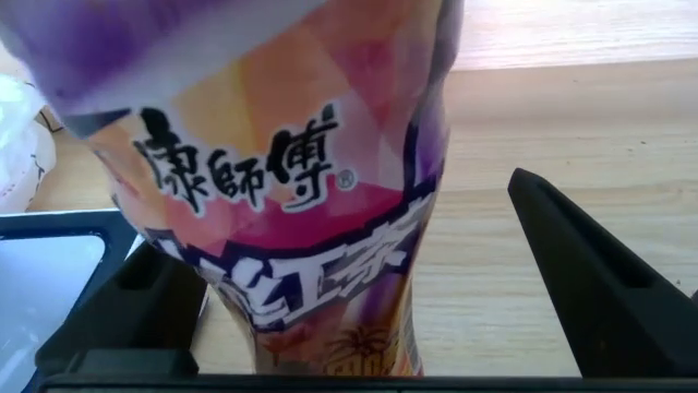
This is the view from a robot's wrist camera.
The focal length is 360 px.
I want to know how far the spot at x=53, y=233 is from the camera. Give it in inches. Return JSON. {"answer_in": 6.0}
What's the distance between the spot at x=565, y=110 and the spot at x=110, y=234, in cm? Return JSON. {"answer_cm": 35.8}
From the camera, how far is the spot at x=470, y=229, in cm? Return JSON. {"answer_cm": 21.9}
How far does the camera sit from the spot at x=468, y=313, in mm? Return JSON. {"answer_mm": 176}
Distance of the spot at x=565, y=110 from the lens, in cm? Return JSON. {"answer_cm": 32.5}
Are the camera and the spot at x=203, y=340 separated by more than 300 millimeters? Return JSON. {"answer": false}
